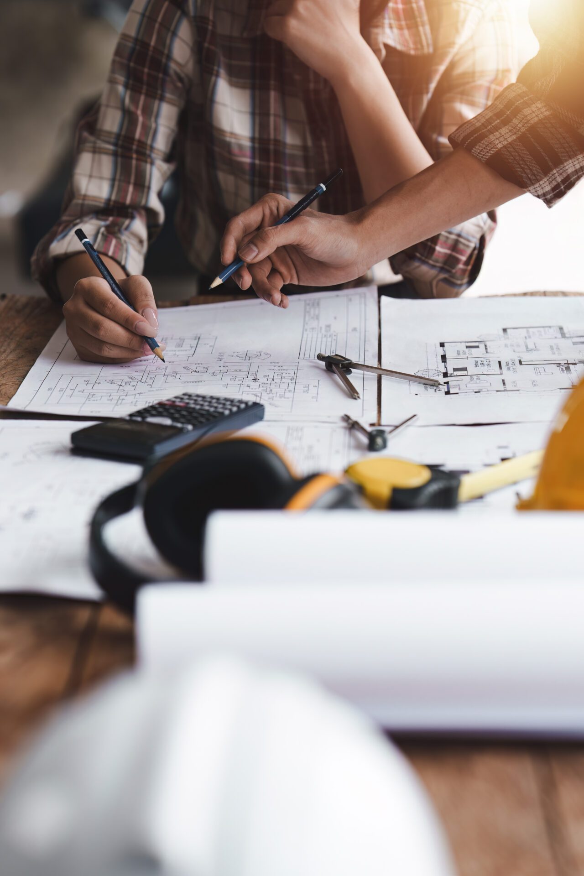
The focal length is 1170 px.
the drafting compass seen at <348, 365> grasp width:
33 mm
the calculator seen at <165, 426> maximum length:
166 mm
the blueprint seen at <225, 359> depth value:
1203 mm
